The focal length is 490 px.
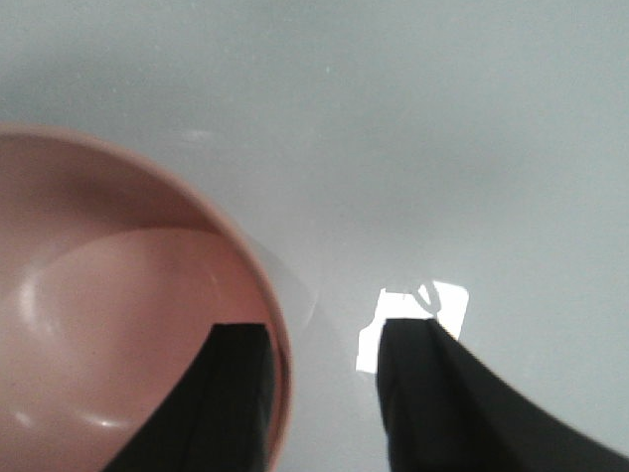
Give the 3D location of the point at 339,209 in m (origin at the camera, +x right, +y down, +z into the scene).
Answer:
(0.009, -0.010, 0.180)

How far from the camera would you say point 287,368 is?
0.179m

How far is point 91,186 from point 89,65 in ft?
0.225

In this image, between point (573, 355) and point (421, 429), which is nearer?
point (421, 429)

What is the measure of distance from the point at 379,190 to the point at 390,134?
20 millimetres

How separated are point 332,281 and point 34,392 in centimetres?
10.5

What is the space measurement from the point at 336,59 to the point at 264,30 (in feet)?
0.088

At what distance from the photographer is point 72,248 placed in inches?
5.83

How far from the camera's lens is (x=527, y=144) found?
0.562 ft

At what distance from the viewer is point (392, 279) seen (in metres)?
0.184

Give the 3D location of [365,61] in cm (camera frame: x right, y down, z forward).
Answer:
(1.8, -6.1, 16.9)

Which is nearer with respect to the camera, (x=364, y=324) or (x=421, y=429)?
(x=421, y=429)

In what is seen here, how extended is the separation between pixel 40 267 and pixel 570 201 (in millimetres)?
177

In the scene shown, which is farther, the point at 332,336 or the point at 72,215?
the point at 332,336

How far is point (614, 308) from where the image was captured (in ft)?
0.594

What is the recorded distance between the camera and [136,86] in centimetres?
17.6

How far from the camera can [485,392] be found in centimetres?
8.5

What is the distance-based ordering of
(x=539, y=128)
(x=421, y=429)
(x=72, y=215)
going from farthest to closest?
(x=539, y=128), (x=72, y=215), (x=421, y=429)

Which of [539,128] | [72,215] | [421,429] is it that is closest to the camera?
[421,429]

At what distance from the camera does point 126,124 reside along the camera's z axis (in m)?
0.179

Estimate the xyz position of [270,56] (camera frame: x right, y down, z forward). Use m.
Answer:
(-0.015, -0.063, 0.171)

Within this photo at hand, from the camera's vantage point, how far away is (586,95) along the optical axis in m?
0.167

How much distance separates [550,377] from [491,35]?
0.126 metres
